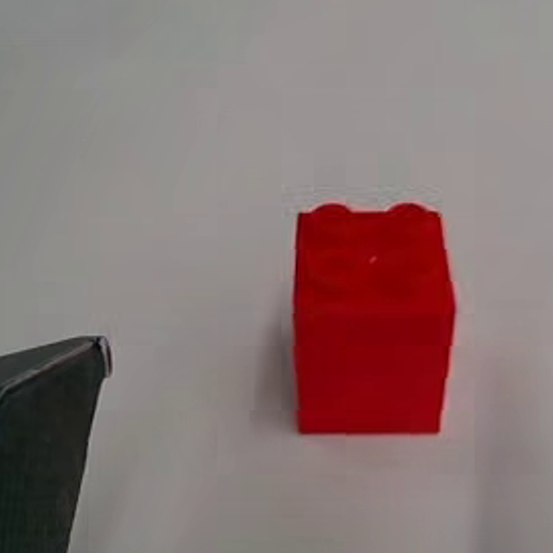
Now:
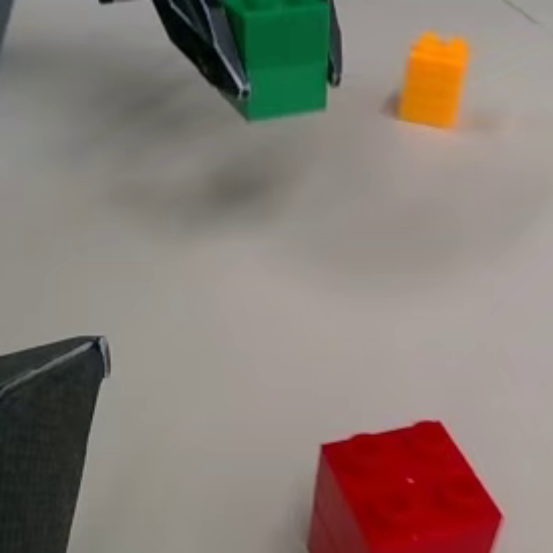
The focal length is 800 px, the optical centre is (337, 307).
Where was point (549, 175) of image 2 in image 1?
out of view
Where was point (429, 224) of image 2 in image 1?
[362, 23]
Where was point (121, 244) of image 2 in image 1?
[36, 81]
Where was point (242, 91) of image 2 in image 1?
moved
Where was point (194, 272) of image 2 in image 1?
[114, 97]
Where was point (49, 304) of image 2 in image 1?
out of view
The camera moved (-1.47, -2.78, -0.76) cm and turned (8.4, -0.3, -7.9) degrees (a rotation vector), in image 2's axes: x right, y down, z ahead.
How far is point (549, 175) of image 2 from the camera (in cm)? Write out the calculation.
In image 1: out of view, so can't triangulate
Depth ~ 38.4 cm
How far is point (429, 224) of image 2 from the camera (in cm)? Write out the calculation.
In image 1: (362, 23)
Lens distortion: small
Without the rotation = (362, 23) rotated by (-8.4, 0.3, 7.9) degrees = (395, 155)
Disparity in y = 155 - 224 = -69 px
Pixels from centre = 155 - 307 = -152 px
Depth = (focal length * move down - pixels from centre * move ahead) / disparity = (800 * (-2.78) - (-152) * (-0.76)) / (-69) = (-2224 - 115.52) / (-69) = -2339.52 / (-69) = 33.9 cm
